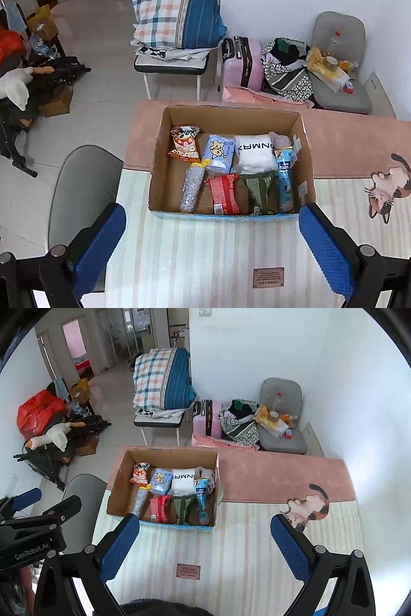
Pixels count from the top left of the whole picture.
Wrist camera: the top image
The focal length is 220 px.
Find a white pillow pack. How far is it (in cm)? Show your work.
Pixel: (255, 154)
Edges: (253, 135), (255, 174)
Span in pixels = √((255 − 253)² + (174 − 135)²) = 39 px
True span ≈ 9.2 cm
Depth = focal length × true span ÷ span in pixels = 220 × 9.2 ÷ 39 = 51.9 cm
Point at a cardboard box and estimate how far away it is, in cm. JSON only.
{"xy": [306, 155], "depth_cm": 46.0}
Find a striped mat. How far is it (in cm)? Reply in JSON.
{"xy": [195, 273], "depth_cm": 41.8}
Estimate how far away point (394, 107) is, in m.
0.86
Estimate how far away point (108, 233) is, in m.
0.09
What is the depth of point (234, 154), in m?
0.54
